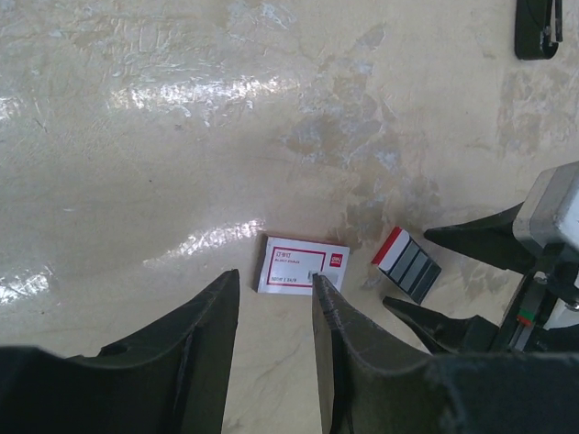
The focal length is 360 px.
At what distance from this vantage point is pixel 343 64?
25.1cm

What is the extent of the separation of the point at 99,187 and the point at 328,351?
0.167 metres

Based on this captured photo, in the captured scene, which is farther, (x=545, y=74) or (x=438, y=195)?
(x=545, y=74)

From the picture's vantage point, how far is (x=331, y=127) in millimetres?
256

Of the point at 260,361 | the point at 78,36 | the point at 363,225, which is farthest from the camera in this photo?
the point at 363,225

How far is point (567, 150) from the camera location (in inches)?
15.76

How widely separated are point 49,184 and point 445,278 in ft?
1.068

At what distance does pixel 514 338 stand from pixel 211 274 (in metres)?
0.179

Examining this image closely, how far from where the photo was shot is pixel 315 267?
0.258 metres

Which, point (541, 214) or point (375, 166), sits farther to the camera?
point (375, 166)

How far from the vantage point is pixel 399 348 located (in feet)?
0.243

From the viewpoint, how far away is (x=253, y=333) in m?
0.256

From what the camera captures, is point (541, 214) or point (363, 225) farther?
point (363, 225)

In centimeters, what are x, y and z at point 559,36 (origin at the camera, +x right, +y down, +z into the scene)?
(23.6, -15.8, 30.8)

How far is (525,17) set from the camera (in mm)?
314

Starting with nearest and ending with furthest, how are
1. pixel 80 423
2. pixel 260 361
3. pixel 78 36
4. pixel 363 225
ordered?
pixel 80 423 < pixel 78 36 < pixel 260 361 < pixel 363 225

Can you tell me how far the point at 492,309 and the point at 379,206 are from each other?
0.213m

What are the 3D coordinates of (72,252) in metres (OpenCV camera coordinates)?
(-0.119, 0.020, 0.196)

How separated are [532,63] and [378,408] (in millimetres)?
411

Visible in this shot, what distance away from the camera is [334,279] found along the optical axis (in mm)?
267

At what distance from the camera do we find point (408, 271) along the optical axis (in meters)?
0.302

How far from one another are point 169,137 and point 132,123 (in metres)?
0.020

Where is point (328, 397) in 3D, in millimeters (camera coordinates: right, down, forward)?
(9, 43, 84)
